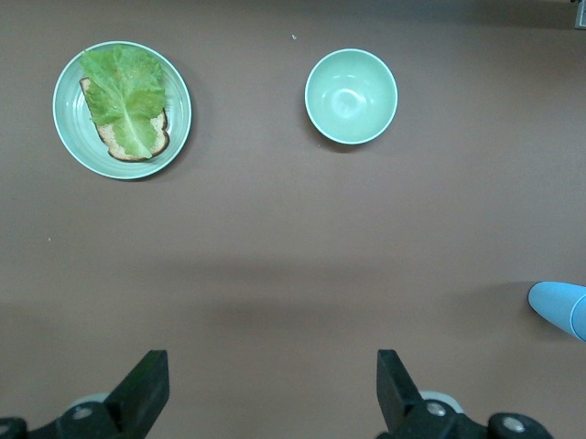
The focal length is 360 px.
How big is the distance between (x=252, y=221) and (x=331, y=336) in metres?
0.23

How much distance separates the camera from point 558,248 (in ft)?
1.97

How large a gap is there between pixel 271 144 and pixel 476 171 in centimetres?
33.8

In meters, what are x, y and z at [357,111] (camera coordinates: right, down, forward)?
(0.095, -0.174, 0.546)

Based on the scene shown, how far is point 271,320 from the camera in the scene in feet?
1.91

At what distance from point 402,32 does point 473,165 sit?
9.49 inches

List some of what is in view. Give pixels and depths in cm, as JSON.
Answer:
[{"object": "green plate", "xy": [65, 137], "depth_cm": 52.0}, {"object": "mint-green bowl", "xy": [351, 97], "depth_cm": 54.4}]

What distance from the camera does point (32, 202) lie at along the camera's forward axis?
1.798ft

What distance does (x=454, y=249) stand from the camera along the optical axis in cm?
58.9

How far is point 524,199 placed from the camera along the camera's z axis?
0.59 meters

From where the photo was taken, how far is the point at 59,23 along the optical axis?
528 mm

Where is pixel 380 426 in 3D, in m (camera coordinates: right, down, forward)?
(0.146, 0.352, 0.609)

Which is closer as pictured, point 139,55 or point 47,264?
point 139,55

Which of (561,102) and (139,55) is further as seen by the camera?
(561,102)

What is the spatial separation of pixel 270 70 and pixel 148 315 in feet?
1.43

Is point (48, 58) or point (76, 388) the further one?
point (76, 388)

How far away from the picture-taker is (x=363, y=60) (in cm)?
51.7

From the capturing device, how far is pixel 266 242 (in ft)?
1.88
